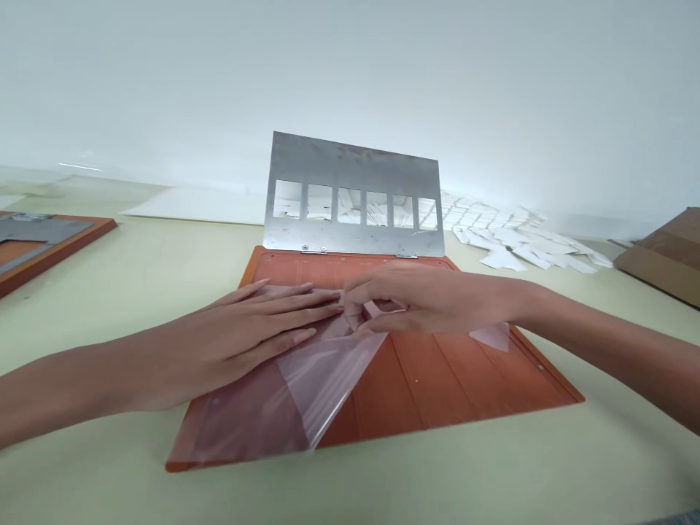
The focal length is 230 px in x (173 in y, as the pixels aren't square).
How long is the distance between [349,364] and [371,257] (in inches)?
8.13

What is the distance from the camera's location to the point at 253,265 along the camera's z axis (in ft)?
0.947

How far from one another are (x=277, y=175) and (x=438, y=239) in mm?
284

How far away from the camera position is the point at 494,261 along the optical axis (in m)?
0.426

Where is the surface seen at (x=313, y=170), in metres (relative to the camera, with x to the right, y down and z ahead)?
(-0.055, -0.186, 0.351)

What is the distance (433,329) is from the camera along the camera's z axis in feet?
0.508

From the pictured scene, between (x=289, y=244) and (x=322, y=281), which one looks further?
(x=289, y=244)

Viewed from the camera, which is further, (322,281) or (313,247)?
(313,247)

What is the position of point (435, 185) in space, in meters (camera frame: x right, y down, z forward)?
(0.150, -0.181, 0.396)

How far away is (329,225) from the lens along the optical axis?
1.130 feet

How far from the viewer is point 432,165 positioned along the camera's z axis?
1.321ft

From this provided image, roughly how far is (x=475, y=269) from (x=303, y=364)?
13.61 inches

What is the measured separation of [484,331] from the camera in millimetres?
244

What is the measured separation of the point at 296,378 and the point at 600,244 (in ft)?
3.283

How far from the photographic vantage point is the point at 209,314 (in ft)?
0.576

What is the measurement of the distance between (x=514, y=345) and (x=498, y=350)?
0.025 meters

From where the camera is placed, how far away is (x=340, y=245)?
34.1cm

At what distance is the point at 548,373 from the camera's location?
211 mm

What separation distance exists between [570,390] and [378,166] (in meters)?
0.434

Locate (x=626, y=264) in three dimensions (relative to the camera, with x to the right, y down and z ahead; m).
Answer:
(0.613, 0.006, 0.479)
